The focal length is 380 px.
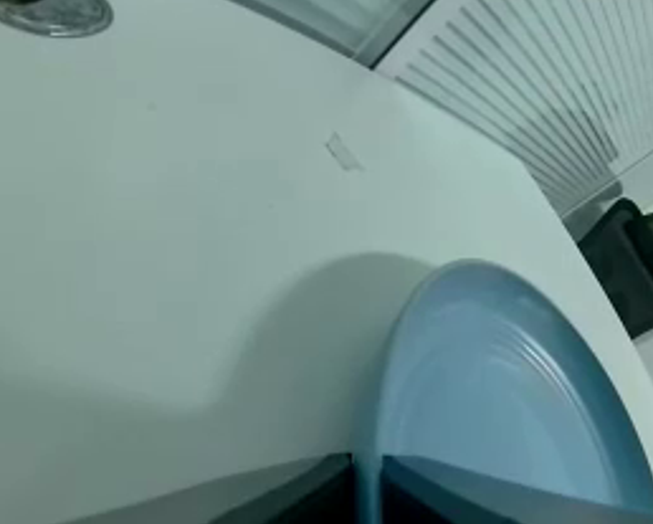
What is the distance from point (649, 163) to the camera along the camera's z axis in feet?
3.42

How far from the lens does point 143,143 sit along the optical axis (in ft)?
0.46

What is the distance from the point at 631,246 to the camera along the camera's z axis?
3.951ft

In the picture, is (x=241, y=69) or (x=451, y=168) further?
(x=451, y=168)

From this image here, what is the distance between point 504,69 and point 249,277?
48.6 centimetres

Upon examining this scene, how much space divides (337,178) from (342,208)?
0.073ft

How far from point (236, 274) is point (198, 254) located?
0.01m

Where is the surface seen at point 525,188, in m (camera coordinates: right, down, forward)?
(0.302, -0.115, 0.533)

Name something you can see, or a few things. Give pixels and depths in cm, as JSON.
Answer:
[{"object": "plate", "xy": [525, 391], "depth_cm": 18.9}]

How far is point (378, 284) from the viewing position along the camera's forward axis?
0.18 meters

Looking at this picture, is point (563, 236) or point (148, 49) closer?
point (148, 49)

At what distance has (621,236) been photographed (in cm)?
122.8

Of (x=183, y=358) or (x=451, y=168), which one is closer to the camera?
(x=183, y=358)

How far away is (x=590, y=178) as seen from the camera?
3.165 feet

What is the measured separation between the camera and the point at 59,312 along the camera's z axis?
9.1 centimetres

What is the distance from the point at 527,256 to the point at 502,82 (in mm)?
273

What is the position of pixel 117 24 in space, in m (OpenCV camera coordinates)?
(-0.108, -0.121, 0.166)

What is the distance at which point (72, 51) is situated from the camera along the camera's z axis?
0.454 ft
